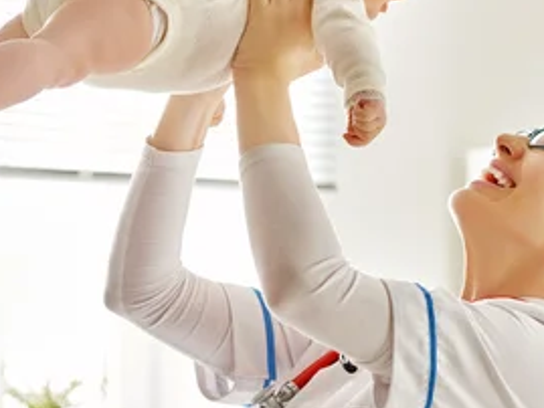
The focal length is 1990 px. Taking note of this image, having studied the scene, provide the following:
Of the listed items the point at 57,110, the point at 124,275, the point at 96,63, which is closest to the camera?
the point at 96,63

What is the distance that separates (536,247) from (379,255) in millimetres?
1702

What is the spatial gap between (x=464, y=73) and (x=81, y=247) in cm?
87

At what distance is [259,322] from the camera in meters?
2.29

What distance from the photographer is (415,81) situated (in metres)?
3.99

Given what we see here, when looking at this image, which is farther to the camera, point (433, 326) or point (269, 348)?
point (269, 348)

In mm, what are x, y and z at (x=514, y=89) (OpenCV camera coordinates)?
(513, -241, 4184)

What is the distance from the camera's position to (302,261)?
1.85 metres

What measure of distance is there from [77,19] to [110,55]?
47 mm

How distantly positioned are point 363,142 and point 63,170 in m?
1.63

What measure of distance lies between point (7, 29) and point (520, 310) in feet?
1.97

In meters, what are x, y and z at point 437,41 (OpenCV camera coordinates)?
(0.34, -0.33, 4.04)

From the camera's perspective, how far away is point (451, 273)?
13.1 feet

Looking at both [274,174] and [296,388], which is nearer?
[274,174]

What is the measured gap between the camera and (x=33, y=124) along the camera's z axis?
11.4ft

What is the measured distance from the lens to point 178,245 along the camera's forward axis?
223cm

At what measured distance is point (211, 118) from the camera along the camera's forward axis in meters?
2.21

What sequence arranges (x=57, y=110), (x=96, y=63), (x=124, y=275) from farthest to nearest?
(x=57, y=110) → (x=124, y=275) → (x=96, y=63)

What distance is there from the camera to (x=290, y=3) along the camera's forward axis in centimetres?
200

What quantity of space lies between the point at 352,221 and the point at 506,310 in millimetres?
1841

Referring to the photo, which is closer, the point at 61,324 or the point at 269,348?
the point at 269,348

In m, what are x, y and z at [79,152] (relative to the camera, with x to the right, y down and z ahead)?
(-0.34, -0.09, 3.52)

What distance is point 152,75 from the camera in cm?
198
